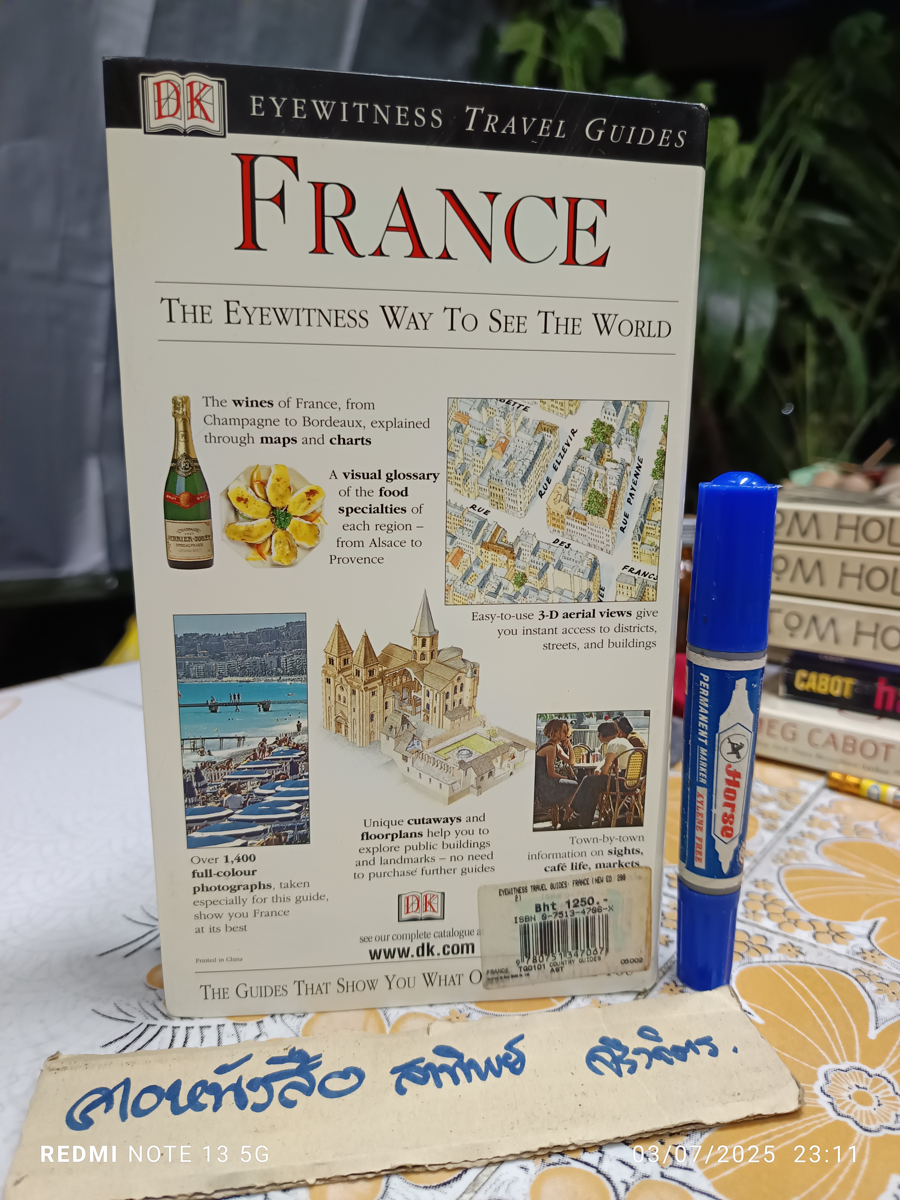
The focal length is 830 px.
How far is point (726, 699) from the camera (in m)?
0.210
